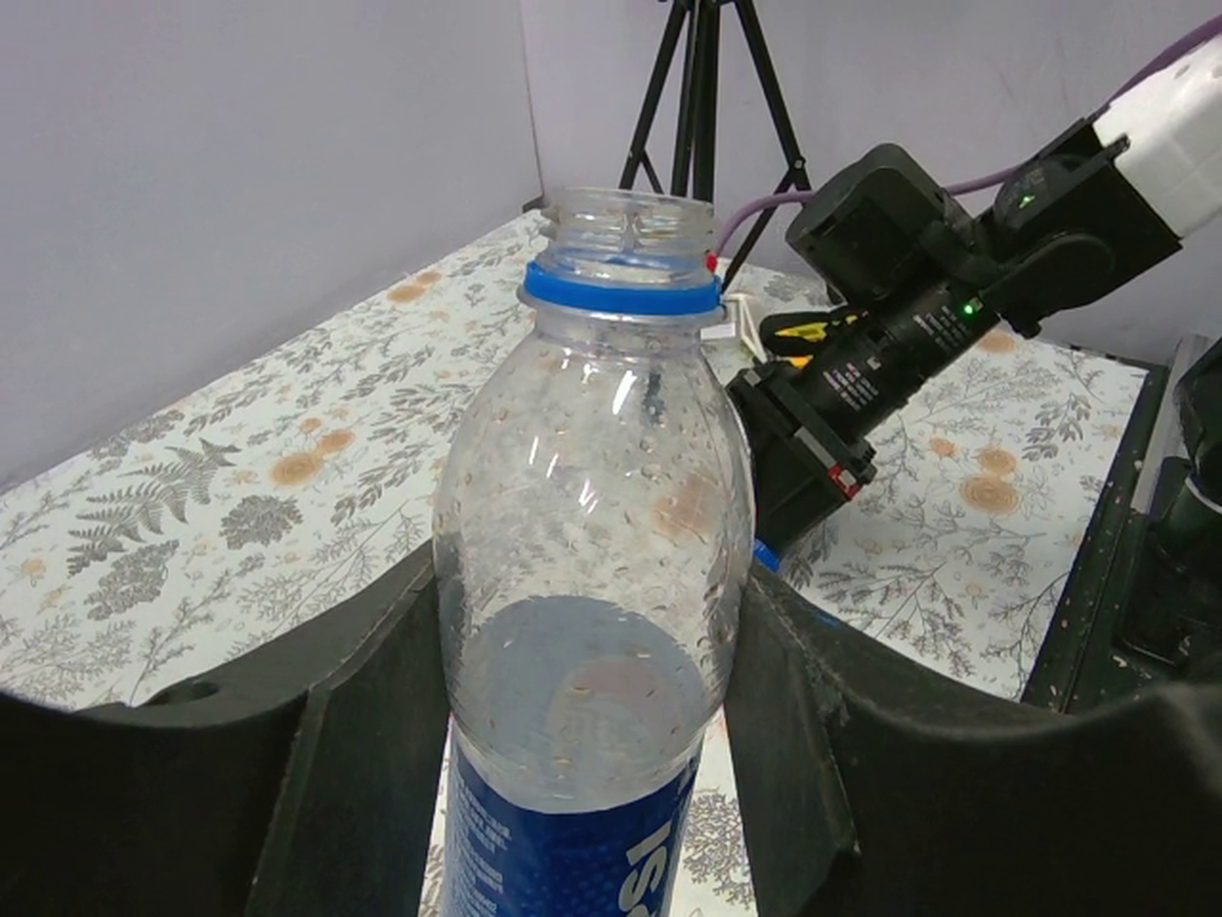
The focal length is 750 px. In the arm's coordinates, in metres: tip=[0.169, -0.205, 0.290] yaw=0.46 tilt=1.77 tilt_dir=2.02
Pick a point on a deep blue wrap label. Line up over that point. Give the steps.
Deep blue wrap label: pixel (516, 860)
Spot straight below the gripper: (589, 556)
Error right in the image ≈ -0.013 m
Error up in the image ≈ -0.048 m
Image right, in the arm's axes = (cos(yaw), sin(yaw)) = (cos(0.46), sin(0.46)) = (0.896, 0.444)
Image up, in the arm's axes = (-sin(yaw), cos(yaw)) = (-0.444, 0.896)
Move = error right * image right + error up * image up = -0.013 * (0.896, 0.444) + (-0.048) * (-0.444, 0.896) = (0.010, -0.049) m
New position = tip + move = (0.169, -0.205) + (0.010, -0.049) = (0.179, -0.254) m
Distance to move = sqrt(0.010^2 + (-0.049)^2) = 0.050 m
Lined up before the move (within 0.02 m)? 0.050 >= 0.02, so no
